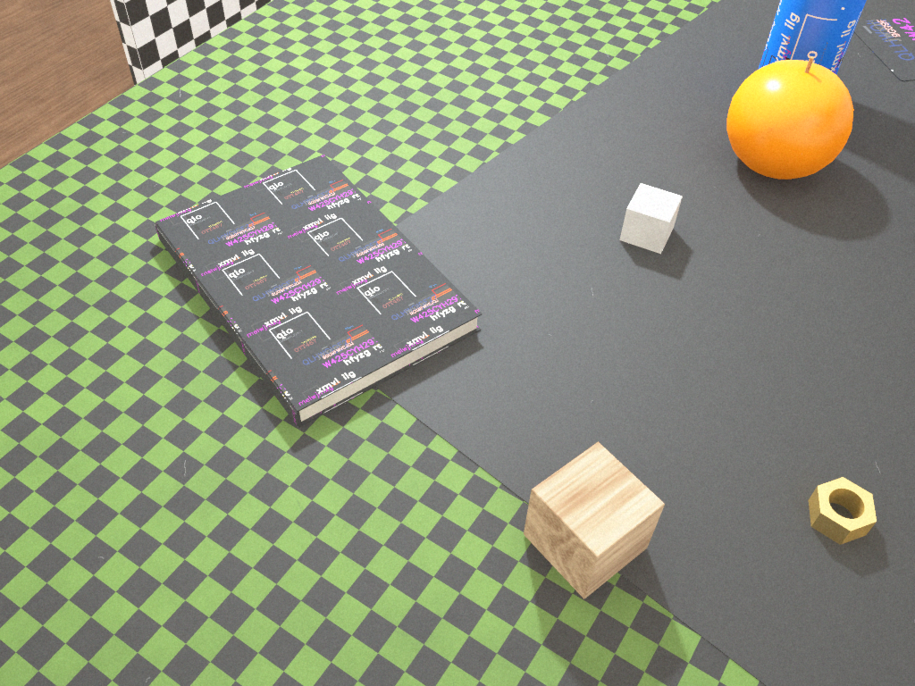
> what is distance of the cube at 591,518 to the camera
Answer in cm.
It's 37.8 cm away.
> what is distance of the nut at 851,502 to the camera
Answer in cm.
It's 42.8 cm away.
> what is distance of the book at 316,286 to the camera
Answer in cm.
It's 50.0 cm away.
> what is distance of pixel 511,584 to the camera
Answer in cm.
It's 40.2 cm away.
> what is distance of pixel 111,520 to the camera
Answer in cm.
It's 41.7 cm away.
> what is distance of pixel 735,83 to the camera
Answer in cm.
It's 67.0 cm away.
> When you look at this photo, can you tell me which of the two, pixel 626,479 or pixel 356,397, is positioned farther away from the camera that took it?
I'd go with pixel 356,397.
